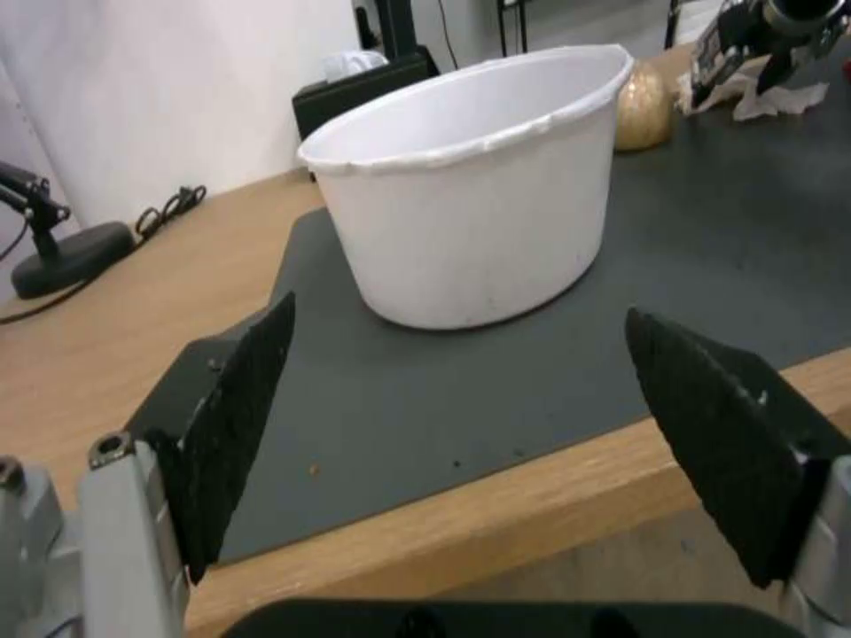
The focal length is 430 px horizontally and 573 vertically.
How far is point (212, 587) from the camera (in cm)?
18.5
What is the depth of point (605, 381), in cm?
21.1
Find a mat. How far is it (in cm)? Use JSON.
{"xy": [532, 354], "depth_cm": 23.9}
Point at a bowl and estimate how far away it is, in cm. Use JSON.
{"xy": [479, 205], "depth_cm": 22.1}
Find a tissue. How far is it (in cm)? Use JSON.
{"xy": [770, 93], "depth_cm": 41.6}
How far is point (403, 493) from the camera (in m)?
0.194
